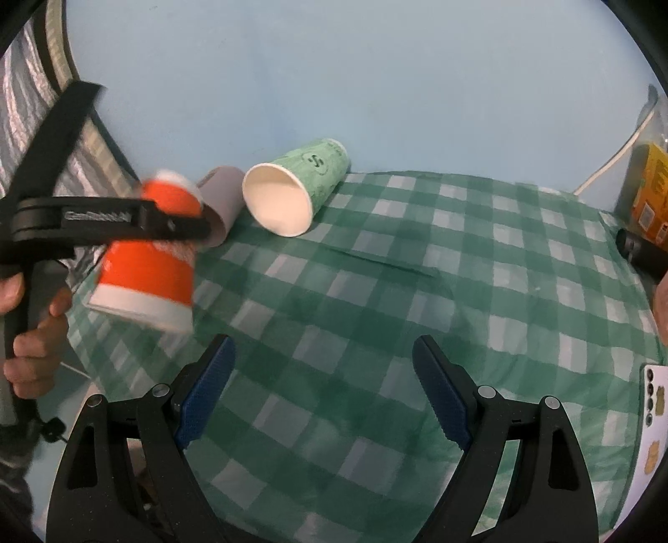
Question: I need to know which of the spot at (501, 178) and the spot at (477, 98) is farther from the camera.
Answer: the spot at (501, 178)

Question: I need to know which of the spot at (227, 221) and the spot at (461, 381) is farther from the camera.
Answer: the spot at (227, 221)

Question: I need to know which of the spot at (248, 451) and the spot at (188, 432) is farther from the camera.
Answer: the spot at (248, 451)

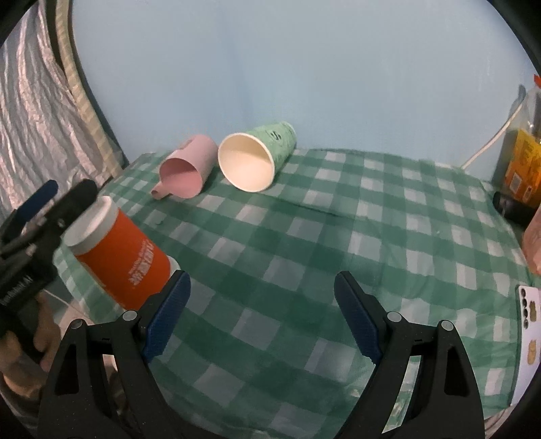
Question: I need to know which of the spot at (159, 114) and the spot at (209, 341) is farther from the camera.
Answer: the spot at (159, 114)

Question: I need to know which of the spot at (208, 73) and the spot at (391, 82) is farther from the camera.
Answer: the spot at (208, 73)

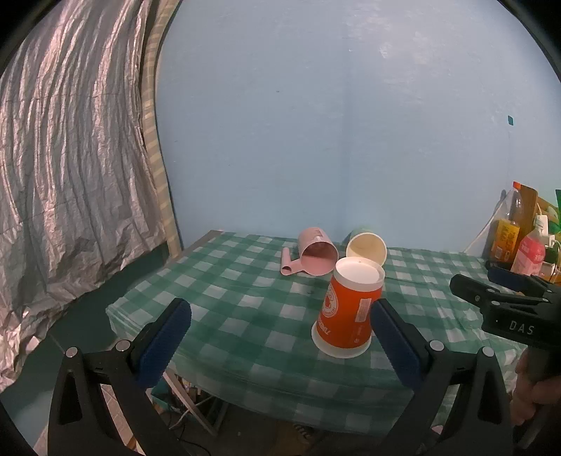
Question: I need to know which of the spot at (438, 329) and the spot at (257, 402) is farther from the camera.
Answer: the spot at (438, 329)

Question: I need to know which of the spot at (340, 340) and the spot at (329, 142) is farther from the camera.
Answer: the spot at (329, 142)

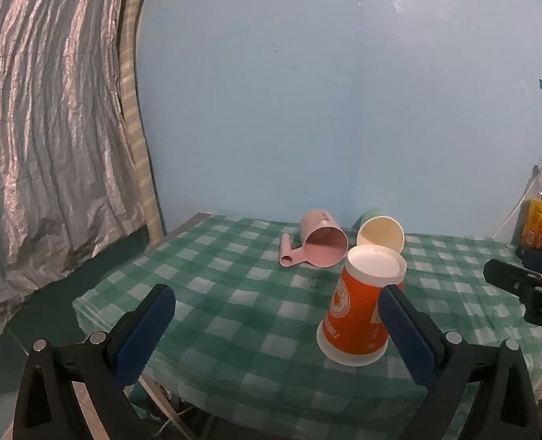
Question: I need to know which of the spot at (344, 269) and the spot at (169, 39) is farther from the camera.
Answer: the spot at (169, 39)

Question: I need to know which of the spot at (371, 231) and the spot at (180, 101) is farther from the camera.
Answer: the spot at (180, 101)

